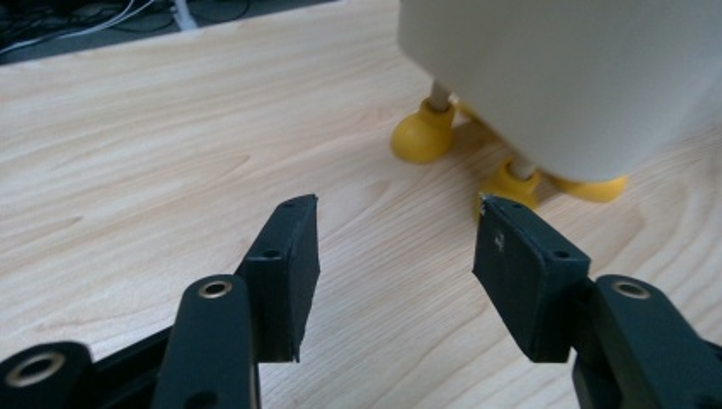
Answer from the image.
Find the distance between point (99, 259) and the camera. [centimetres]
18.9 cm
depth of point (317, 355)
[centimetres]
16.9 cm
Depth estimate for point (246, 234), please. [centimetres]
20.6 cm
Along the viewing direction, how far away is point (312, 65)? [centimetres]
30.9 cm
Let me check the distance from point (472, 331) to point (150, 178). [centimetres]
20.3 cm
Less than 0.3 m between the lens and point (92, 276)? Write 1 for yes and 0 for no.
1
